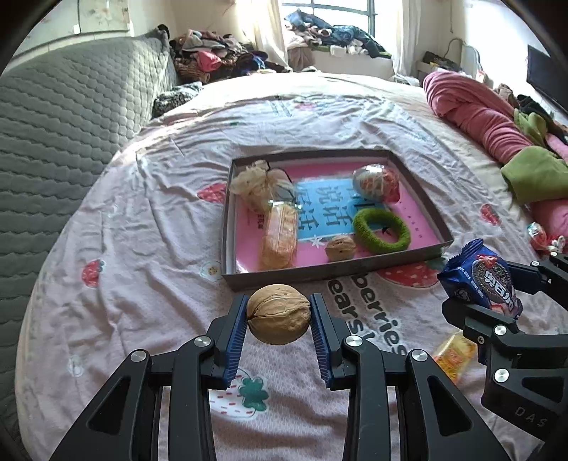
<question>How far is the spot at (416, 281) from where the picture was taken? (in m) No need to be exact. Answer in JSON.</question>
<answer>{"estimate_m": 0.24}</answer>
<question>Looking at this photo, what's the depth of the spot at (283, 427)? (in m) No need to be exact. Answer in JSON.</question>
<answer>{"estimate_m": 0.15}</answer>
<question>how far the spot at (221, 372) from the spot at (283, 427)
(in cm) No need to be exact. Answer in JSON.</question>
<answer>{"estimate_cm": 16}</answer>
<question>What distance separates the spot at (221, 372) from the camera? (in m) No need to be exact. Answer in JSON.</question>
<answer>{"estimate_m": 0.06}</answer>
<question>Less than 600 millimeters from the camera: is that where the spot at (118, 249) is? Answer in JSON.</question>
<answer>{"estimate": true}</answer>
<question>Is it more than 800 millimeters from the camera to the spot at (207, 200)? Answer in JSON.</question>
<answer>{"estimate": false}</answer>
